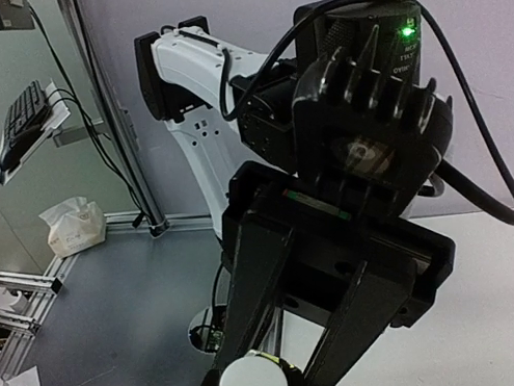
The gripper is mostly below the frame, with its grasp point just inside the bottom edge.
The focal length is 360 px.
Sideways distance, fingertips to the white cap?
Around 2 millimetres left.
